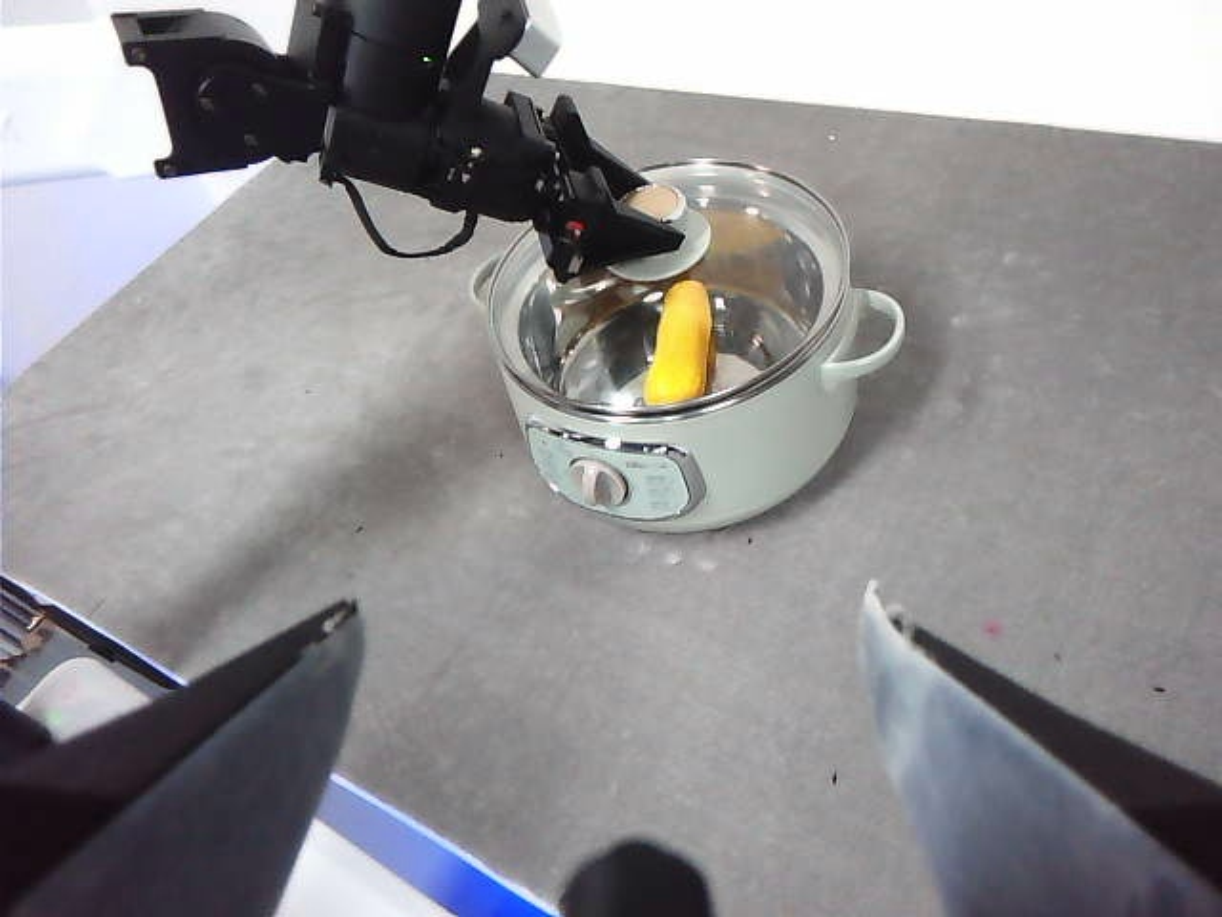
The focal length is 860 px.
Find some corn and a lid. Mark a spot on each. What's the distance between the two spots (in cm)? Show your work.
Corn: pixel (680, 344), depth ≈ 60.2 cm
Lid: pixel (762, 258), depth ≈ 60.2 cm
Offset in the image plane ≈ 8.3 cm
Depth offset = 60.2 − 60.2 = 0.0 cm
Distance = √(offset in the image plane² + depth offset²) = √(8.3² + 0.0²) = 8.3 cm
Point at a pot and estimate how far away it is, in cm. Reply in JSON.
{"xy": [686, 430], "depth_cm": 49.9}
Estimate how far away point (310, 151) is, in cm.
41.7
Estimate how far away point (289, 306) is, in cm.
84.8
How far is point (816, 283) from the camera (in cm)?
55.5
